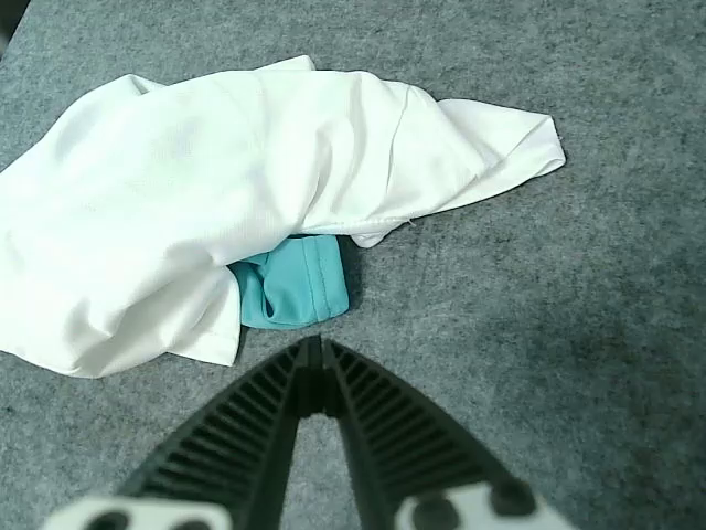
Determine the distance from the point at (234, 18) to the white shirt seen at (221, 167). Report lengths in inches.

6.0 inches

How far off is the white shirt seen at (221, 167) from whoever took this picture (inches)?

9.8 inches

I want to know how far the point at (234, 18) is from the camera. Report lengths in inches.

13.5 inches

From the camera, how far is the teal shirt seen at (293, 281) (inches)?

10.0 inches

Guess how far the point at (533, 445) is from the lens. Report lengths in inches.

8.6 inches

For this image, determine the depth of the point at (307, 393). Report lengths in inches.

4.7 inches

Kindly provide the distance between the point at (535, 140) and the teal shirt seen at (293, 281). Report lengths in inches.

5.6 inches

